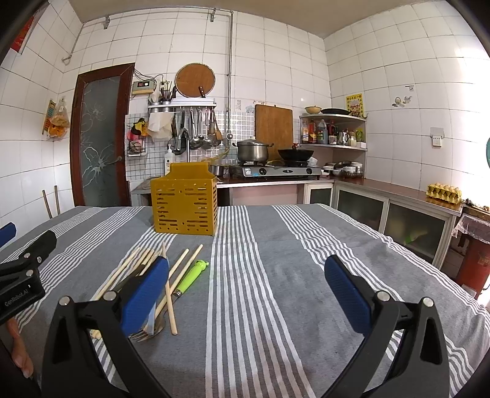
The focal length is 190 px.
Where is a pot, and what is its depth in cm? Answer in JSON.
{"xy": [252, 149], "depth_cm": 135.9}
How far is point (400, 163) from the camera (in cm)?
127.7
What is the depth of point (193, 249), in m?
0.348
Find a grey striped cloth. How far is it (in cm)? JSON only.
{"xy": [262, 325], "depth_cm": 17.7}
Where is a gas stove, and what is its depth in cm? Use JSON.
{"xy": [249, 170], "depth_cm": 126.5}
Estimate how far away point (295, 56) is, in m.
1.691
